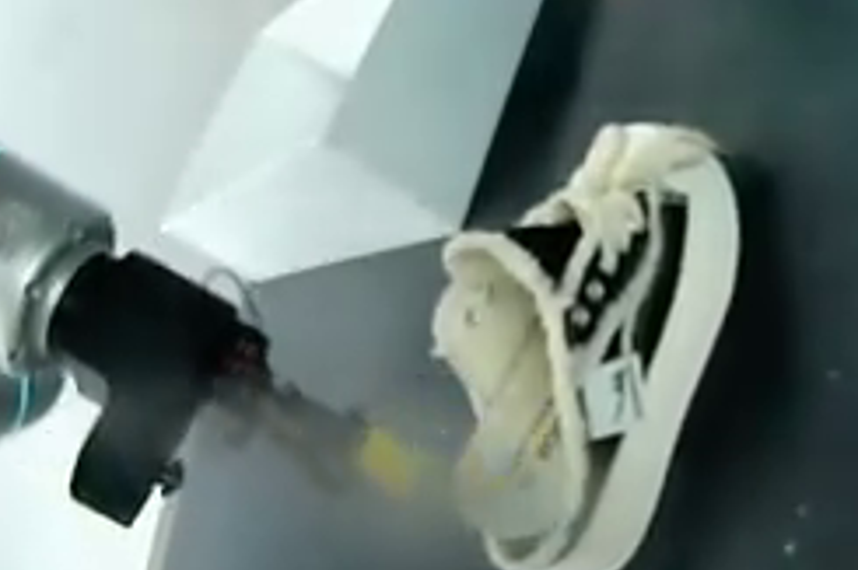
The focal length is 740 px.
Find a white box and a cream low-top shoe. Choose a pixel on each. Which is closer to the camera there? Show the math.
White box: pixel (369, 103), depth: about 52.1 cm
Cream low-top shoe: pixel (600, 330), depth: about 34.3 cm
Depths: 34.3 < 52.1
Closer: cream low-top shoe
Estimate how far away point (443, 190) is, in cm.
57.3
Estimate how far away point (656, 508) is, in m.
0.364
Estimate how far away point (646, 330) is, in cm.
36.3
